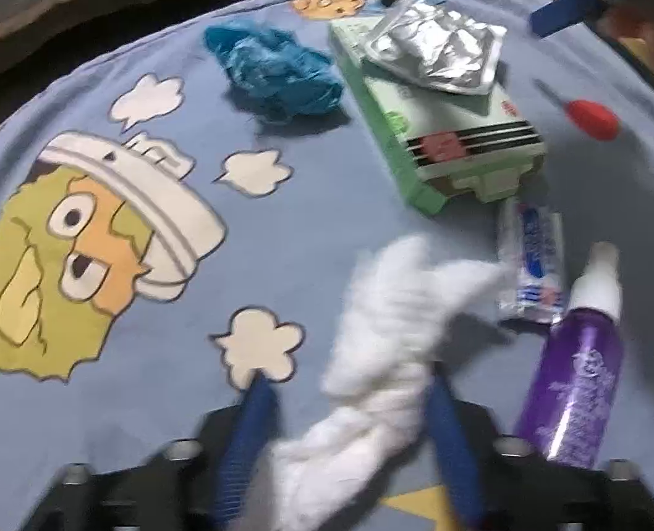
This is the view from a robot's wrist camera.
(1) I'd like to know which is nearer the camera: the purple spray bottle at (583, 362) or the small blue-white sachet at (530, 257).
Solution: The purple spray bottle
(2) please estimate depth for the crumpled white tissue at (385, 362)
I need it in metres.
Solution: Approximately 0.111 metres
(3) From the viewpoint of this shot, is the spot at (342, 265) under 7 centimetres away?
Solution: No
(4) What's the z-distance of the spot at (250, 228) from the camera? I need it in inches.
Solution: Approximately 6.0 inches
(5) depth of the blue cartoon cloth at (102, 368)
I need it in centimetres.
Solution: Approximately 12.6 centimetres
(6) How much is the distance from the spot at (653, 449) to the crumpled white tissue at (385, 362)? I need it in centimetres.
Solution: Approximately 13.4 centimetres
